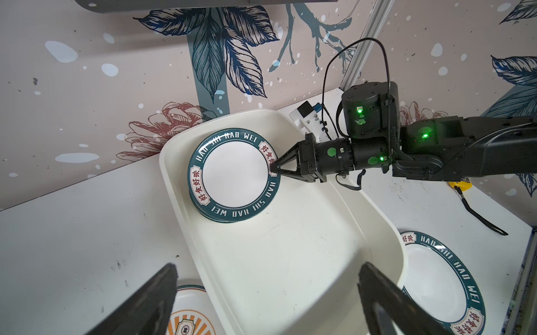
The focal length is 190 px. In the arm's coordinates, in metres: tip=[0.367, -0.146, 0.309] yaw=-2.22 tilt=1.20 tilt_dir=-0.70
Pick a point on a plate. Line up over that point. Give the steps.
Plate: pixel (233, 185)
Where the gripper would land: (247, 319)
Offset right in the image ≈ -0.045 m
Offset up in the image ≈ 0.215 m
Image right, in the arm's axes = (cos(yaw), sin(yaw)) = (cos(-2.22), sin(-2.22)) = (-0.605, -0.797)
Image up, in the arm's axes = (-sin(yaw), cos(yaw)) = (0.797, -0.605)
Move = offset right × image right + offset up × image up = -0.045 × (-0.605, -0.797) + 0.215 × (0.797, -0.605) = (0.199, -0.094) m
New position = tip + move = (0.367, -0.146) + (0.199, -0.094) = (0.566, -0.240) m
Length of the move = √(0.199² + (-0.094)²) = 0.220 m
Already lined up (within 0.02 m)? 0.220 ≥ 0.02, so no
